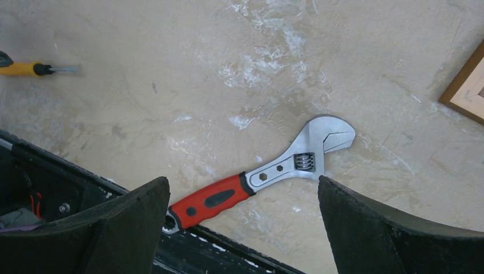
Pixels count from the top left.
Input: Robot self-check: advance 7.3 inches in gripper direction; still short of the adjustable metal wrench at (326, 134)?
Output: No
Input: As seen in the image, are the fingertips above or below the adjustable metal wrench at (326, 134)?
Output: The fingertips appear below the adjustable metal wrench at (326, 134) in the image.
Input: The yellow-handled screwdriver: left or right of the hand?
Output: Should be left.
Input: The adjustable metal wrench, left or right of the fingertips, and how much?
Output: Just about 3.2 inches right.
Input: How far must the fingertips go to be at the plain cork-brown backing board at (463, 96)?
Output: roughly 8.3 inches
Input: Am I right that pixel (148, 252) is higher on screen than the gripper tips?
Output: No.
